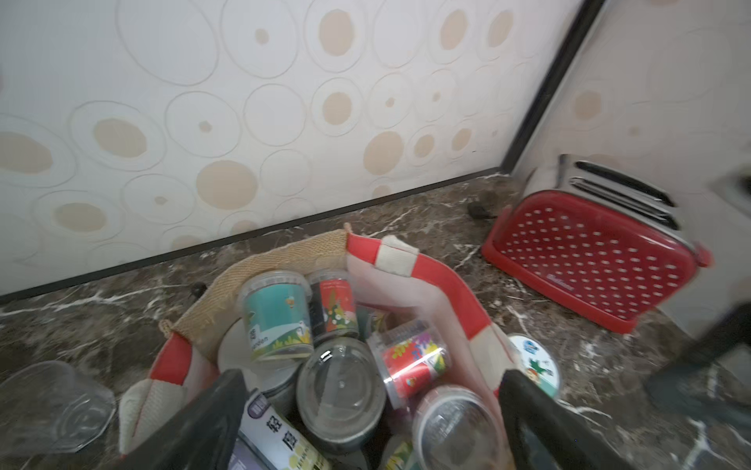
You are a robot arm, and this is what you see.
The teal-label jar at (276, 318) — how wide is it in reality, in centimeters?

about 6 centimeters

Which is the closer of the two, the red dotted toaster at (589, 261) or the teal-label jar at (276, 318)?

the teal-label jar

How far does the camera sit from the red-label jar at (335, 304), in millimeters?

about 278 millimeters

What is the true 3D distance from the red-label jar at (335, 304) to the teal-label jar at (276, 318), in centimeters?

about 7 centimeters

